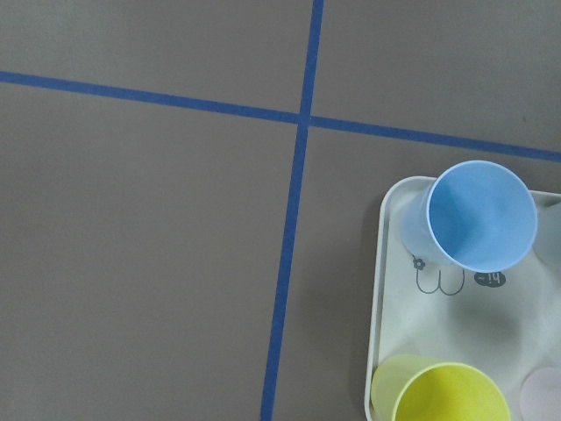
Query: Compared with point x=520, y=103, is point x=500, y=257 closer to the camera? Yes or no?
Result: yes
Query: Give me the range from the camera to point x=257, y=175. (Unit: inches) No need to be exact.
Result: 13 inches
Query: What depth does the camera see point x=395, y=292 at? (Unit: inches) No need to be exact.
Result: 13 inches
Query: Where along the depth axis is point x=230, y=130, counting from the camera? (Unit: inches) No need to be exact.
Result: 13 inches
